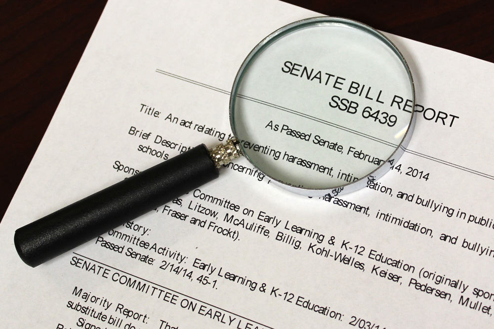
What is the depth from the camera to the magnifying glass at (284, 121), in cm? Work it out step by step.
Edge pixels: (15, 231), (411, 138)
Physical size across the view ≈ 14.6 cm
Size in pixels = sqrt((411 - 15)^2 + (231 - 138)^2) = 407 px
Focal length ≈ 1500 px
Distance = focal length * physical size / size in pixels = 1500 * 14.6 / 407 = 53.8 cm
